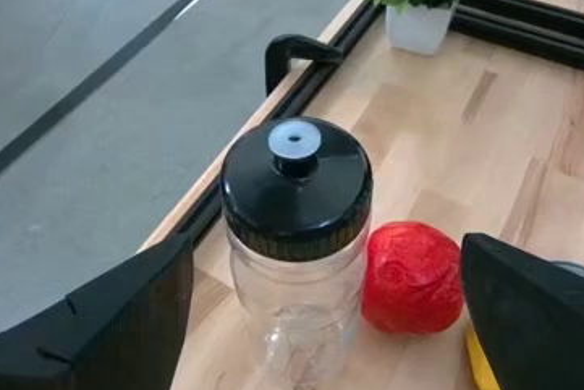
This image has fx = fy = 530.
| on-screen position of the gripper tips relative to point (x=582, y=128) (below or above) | below |
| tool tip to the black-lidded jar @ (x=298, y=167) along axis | 10.2 cm |
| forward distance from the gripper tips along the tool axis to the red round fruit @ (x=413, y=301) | 19.1 cm |
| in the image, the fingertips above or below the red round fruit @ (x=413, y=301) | above |
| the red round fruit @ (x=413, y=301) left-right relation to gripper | right |
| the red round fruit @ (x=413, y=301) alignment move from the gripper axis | right by 7.3 cm, then down by 14.5 cm |
